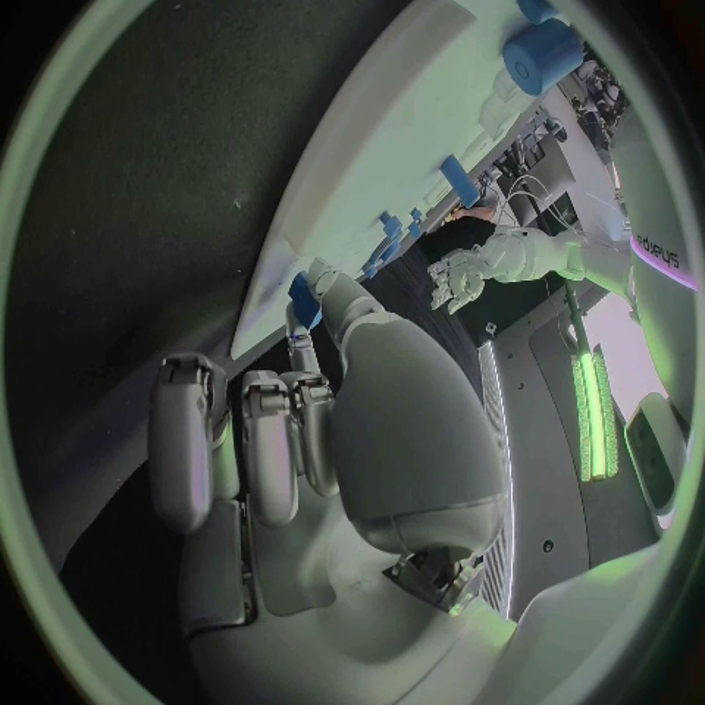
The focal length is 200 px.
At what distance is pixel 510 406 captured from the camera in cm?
161.2

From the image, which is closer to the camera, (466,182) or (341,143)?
(341,143)

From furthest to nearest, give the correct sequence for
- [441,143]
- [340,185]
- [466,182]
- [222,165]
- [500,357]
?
[500,357], [466,182], [441,143], [340,185], [222,165]

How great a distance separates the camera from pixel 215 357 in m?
0.136

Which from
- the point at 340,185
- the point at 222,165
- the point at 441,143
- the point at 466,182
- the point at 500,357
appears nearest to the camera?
the point at 222,165

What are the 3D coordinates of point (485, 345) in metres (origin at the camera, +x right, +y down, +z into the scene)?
(2.082, -0.079, 2.559)

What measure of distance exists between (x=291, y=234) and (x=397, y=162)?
60 millimetres

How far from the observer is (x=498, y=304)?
2358mm

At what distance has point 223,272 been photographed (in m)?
0.082

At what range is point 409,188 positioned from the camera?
0.405ft

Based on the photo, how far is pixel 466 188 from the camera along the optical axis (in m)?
0.120

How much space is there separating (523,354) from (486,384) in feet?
1.833

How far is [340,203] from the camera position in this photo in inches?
2.99

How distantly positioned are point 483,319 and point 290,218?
3.229m

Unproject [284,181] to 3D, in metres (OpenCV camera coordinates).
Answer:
(-0.027, -0.058, 0.070)

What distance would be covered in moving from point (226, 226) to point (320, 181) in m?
0.040

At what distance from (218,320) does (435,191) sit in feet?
0.900

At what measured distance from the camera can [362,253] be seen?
236mm

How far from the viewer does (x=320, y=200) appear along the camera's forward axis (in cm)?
7.1

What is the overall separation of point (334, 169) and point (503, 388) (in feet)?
8.413

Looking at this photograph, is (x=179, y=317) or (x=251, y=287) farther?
(x=251, y=287)

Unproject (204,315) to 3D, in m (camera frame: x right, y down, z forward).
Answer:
(-0.077, -0.016, 0.090)
